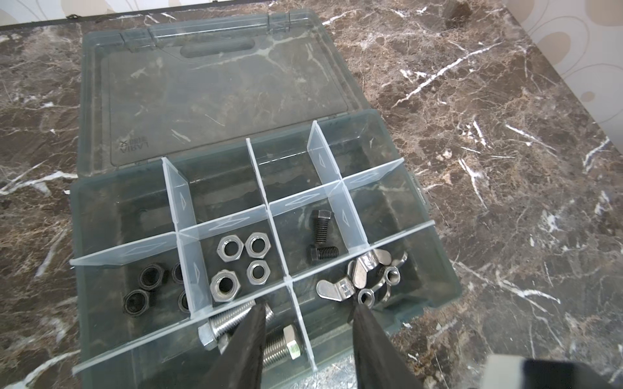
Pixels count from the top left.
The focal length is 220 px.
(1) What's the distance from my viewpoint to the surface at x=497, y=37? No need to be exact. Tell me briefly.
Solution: The surface at x=497, y=37 has a depth from the camera of 40 centimetres.
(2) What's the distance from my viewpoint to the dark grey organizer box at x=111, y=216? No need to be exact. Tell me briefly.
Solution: The dark grey organizer box at x=111, y=216 has a depth from the camera of 21 centimetres.
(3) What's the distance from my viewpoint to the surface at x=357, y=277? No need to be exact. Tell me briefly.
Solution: The surface at x=357, y=277 has a depth from the camera of 22 centimetres.
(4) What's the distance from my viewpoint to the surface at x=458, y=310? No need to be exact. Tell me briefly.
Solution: The surface at x=458, y=310 has a depth from the camera of 24 centimetres.
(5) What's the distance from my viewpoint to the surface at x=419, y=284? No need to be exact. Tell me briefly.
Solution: The surface at x=419, y=284 has a depth from the camera of 24 centimetres.
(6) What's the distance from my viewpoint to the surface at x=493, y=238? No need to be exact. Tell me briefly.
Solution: The surface at x=493, y=238 has a depth from the camera of 28 centimetres.
